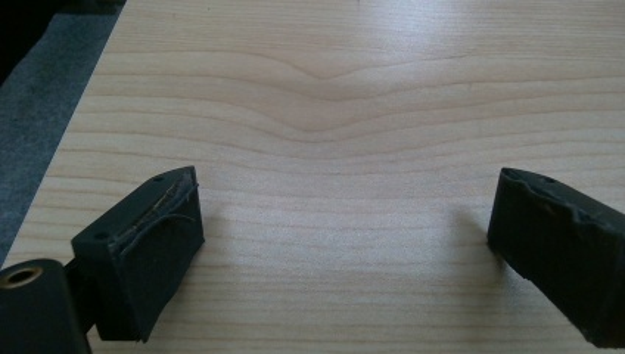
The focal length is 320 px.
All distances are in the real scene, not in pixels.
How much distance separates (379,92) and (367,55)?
0.02 metres

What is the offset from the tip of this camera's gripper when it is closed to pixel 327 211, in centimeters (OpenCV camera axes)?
(-0.4, 0.5, -0.1)

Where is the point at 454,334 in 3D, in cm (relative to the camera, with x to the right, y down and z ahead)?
(4.3, 4.7, 9.5)

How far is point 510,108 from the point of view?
0.13 m

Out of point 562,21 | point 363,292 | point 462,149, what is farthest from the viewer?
point 562,21

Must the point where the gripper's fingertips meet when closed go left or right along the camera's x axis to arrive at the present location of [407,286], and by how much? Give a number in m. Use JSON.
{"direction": "right", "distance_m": 0.021}

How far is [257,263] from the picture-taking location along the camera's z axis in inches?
4.14

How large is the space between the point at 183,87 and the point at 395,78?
0.09 metres

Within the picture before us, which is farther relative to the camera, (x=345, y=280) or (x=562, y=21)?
(x=562, y=21)

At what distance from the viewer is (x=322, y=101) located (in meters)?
0.13

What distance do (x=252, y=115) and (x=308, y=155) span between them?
2.9 centimetres

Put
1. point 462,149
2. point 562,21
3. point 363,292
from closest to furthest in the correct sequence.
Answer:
point 363,292 → point 462,149 → point 562,21

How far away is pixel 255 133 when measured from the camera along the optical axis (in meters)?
0.13

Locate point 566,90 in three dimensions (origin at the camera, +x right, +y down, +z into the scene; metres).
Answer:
(0.107, -0.036, 0.133)

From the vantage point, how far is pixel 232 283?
10.2 cm

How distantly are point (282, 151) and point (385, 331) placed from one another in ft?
0.23

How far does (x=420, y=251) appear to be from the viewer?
0.11 meters

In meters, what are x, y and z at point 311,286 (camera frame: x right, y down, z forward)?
(0.000, 0.035, 0.102)

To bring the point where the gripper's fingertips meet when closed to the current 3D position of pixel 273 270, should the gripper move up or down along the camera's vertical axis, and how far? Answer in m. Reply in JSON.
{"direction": "down", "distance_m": 0.023}

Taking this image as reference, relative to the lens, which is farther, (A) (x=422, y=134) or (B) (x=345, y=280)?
(A) (x=422, y=134)

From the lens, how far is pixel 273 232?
0.359 feet

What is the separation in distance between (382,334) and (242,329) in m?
0.04

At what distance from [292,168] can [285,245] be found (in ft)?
0.10

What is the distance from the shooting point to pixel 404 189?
116 millimetres

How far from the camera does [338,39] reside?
0.486ft

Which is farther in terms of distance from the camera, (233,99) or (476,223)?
(233,99)

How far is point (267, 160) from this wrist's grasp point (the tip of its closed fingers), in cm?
3.1
